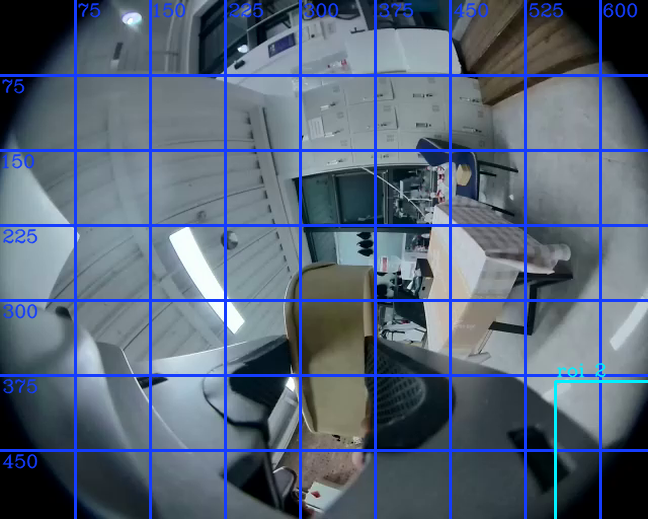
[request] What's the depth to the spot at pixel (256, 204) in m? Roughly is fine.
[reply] 2.7 m
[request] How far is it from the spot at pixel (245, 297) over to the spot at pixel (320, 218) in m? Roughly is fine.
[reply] 2.3 m
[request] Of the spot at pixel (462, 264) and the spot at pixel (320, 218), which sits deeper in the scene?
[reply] the spot at pixel (320, 218)
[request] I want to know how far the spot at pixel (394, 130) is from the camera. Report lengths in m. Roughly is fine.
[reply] 1.4 m
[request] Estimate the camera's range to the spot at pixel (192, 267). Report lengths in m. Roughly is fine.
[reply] 1.3 m
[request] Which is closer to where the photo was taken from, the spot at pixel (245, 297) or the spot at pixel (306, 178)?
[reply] the spot at pixel (245, 297)
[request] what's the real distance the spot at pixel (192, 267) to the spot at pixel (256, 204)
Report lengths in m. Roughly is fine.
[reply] 1.8 m
